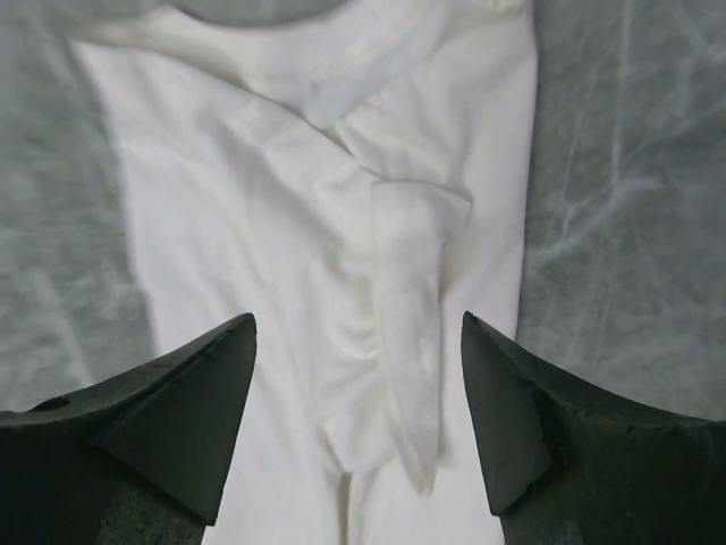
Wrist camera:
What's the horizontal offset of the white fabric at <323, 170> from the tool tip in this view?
0.024 m to the left
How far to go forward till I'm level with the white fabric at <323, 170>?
about 0.127 m
